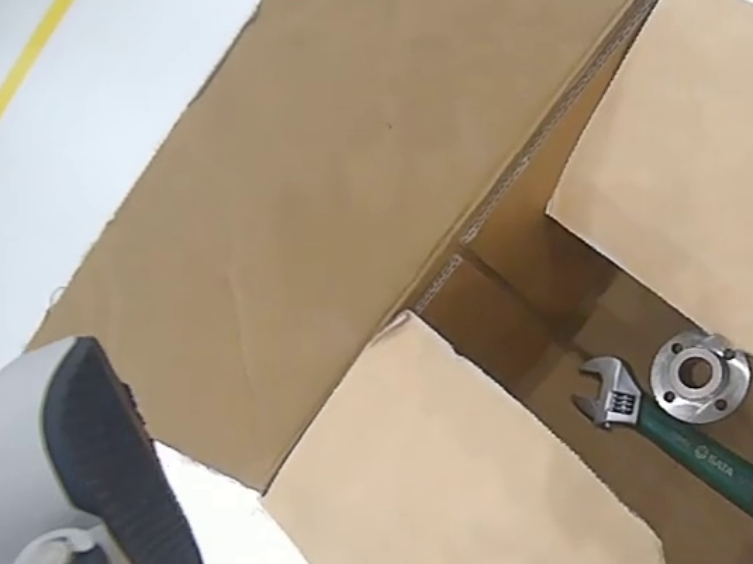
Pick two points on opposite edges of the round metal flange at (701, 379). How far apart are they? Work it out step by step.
Actual size ≈ 5.4 cm
Edges: (656, 357), (742, 400)
Apparent size = √((742 − 656)² + (400 − 357)²) = 96 px
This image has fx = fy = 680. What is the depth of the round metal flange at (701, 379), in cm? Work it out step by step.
Depth = focal length × actual size ÷ apparent size = 680 × 5.4 ÷ 96 = 38.3 cm
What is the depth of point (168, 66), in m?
1.625
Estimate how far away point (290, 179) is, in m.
0.284
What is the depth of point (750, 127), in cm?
27.5
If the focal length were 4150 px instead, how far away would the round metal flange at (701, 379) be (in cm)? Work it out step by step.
Depth = focal length × actual size ÷ apparent size = 4150 × 5.4 ÷ 96 = 233.4 cm
